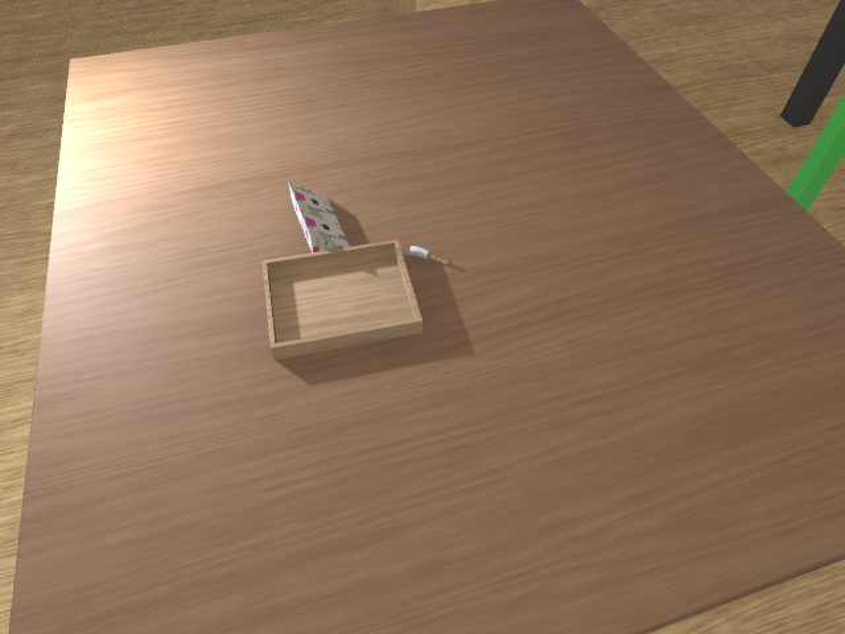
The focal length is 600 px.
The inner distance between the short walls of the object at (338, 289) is 6.5 inches.
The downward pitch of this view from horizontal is 51°.
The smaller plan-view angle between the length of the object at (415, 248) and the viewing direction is 61°.
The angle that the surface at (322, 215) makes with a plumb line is 49°.
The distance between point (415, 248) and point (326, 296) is 5.3 inches.
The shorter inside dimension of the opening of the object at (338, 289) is 5.1 inches.
